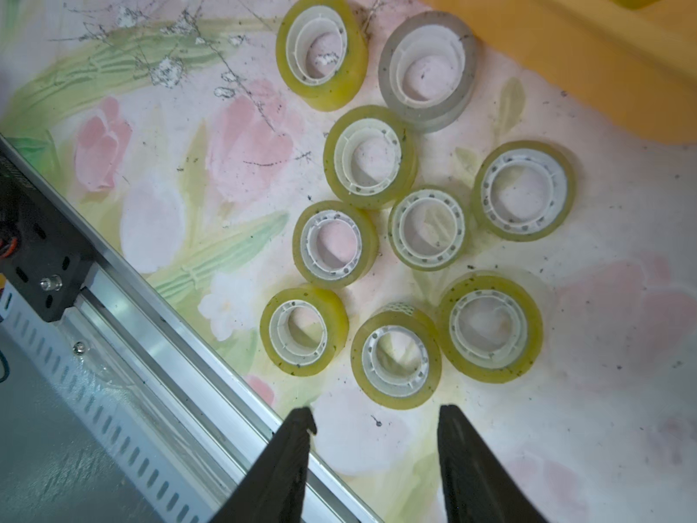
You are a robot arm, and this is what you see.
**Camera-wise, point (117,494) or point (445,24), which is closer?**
point (445,24)

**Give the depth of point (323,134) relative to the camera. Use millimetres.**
about 176 mm

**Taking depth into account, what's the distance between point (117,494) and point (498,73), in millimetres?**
about 381 mm

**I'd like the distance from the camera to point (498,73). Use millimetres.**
about 141 mm

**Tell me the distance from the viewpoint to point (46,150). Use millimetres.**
about 254 mm

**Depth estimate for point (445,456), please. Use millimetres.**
about 88 mm

